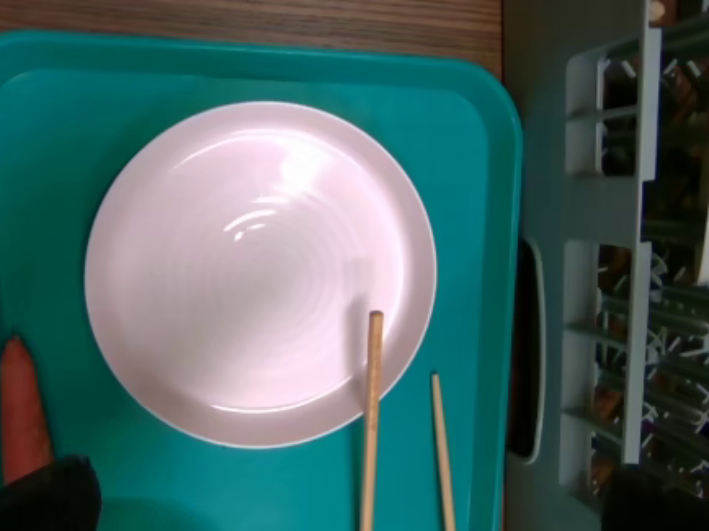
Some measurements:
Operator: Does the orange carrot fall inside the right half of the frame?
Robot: No.
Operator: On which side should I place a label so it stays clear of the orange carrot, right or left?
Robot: Right.
